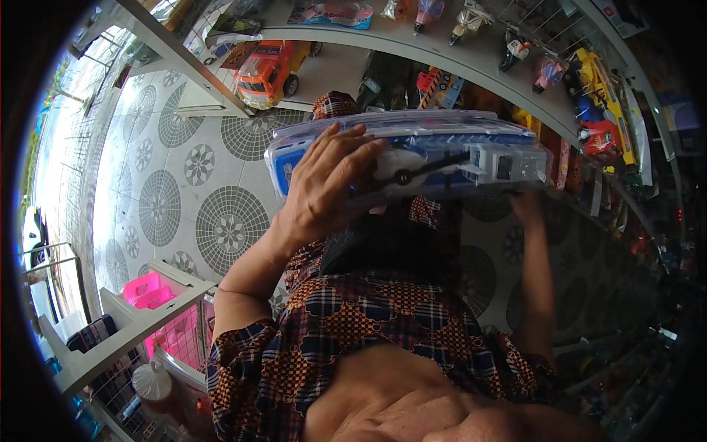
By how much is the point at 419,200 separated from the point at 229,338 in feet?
1.284

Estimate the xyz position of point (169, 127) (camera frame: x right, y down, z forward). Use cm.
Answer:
(-97.7, -49.1, 72.4)

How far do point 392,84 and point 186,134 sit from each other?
0.918 m

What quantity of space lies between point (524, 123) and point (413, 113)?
1.841 feet

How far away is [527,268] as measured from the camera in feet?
1.129

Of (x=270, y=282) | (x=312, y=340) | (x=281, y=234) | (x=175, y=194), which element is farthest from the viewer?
(x=175, y=194)

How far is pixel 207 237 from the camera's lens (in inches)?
30.88

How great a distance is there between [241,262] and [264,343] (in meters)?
0.138

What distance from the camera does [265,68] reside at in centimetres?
46.4

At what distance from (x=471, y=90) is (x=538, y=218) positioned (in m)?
0.568

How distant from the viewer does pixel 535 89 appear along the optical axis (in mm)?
353

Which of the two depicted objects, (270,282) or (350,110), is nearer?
(270,282)

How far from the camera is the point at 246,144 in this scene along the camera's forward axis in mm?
775

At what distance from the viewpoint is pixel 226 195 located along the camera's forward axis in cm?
78.1

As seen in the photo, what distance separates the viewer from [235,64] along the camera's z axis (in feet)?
1.373

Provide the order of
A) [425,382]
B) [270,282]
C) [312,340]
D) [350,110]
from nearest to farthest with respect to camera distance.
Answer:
[425,382] < [312,340] < [270,282] < [350,110]

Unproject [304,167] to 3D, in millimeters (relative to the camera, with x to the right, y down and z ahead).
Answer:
(-59, -57, 209)

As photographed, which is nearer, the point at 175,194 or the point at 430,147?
the point at 430,147

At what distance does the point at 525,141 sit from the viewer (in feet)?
0.837

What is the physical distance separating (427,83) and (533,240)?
47.2 centimetres

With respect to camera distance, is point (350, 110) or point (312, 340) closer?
point (312, 340)

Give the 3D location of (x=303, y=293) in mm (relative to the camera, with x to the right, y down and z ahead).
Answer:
(-74, 78, 254)

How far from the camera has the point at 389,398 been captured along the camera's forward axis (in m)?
0.148
